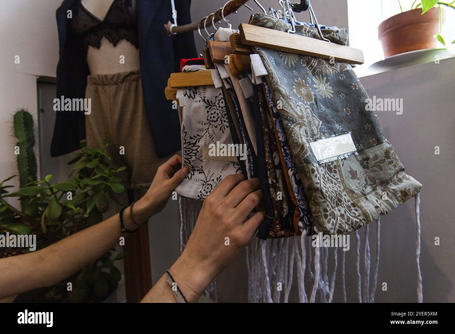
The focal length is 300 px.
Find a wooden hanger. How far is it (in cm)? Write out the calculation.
Location: (298, 44)
Edge pixels: (240, 32), (363, 57)
Apparent span = sqrt((363 - 240)^2 + (57 - 32)^2) = 126 px
Real span ≈ 22.0 cm
Distance from the camera = focal length * real span / apparent span = 300 * 22.0 / 126 = 52.4 cm
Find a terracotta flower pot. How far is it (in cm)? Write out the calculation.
Location: (410, 31)
Edge pixels: (380, 41), (443, 20)
Apparent span = sqrt((443 - 380)^2 + (41 - 20)^2) = 66 px
Real span ≈ 15.3 cm
Distance from the camera = focal length * real span / apparent span = 300 * 15.3 / 66 = 69.5 cm
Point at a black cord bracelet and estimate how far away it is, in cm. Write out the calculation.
Location: (177, 285)
Edge pixels: (167, 270), (187, 302)
Apparent span = sqrt((187 - 167)^2 + (302 - 270)^2) = 38 px
Real span ≈ 6.6 cm
Distance from the camera = focal length * real span / apparent span = 300 * 6.6 / 38 = 52.1 cm
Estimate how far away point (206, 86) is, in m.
0.658
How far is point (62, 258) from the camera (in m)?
0.821
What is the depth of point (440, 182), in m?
0.678
